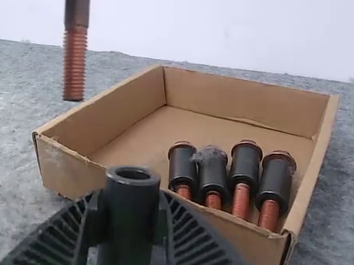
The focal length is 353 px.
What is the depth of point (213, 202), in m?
0.196
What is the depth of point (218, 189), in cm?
20.3
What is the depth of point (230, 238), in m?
0.156
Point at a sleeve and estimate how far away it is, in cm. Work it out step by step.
Location: (127, 236)
Opposite edges: (107, 222), (155, 227)
Size in pixels = sqrt((155 - 107)**2 + (227 - 222)**2) = 48 px
Physical size ~ 1.6 cm
Distance = focal length * physical size / size in pixels = 353 * 1.6 / 48 = 11.8 cm
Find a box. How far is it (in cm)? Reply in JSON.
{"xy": [88, 114], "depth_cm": 24.2}
